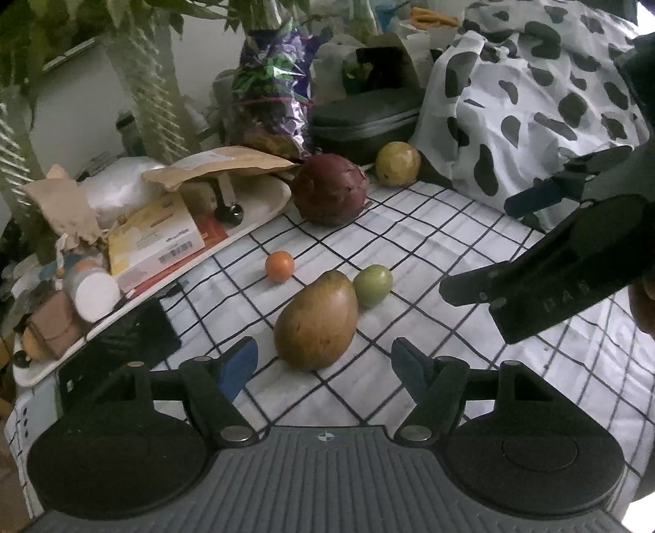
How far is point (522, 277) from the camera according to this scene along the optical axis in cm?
11.0

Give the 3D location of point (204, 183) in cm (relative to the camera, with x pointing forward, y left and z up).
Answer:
(34.5, 14.9, 11.0)

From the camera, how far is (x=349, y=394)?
0.635ft

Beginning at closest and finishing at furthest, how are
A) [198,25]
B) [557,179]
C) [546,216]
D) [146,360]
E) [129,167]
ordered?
[557,179]
[146,360]
[546,216]
[129,167]
[198,25]

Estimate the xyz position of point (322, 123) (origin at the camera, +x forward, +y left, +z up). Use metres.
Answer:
(0.373, 0.003, 0.198)

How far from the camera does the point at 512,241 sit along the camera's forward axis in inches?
10.79

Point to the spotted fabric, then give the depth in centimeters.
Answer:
(532,102), 32.6 centimeters

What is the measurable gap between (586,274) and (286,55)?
40.8cm

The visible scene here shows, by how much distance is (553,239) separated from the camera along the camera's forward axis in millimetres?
106

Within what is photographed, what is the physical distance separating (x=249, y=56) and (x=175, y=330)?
39.9 centimetres

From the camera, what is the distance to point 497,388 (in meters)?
0.080

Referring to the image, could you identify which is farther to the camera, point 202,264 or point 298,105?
point 298,105

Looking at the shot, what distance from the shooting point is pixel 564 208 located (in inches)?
10.39

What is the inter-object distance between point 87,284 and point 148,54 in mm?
287

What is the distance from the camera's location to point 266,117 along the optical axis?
14.13 inches

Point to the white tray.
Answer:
(262, 204)

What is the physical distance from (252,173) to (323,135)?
0.349 ft

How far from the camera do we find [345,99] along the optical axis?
1.394 ft
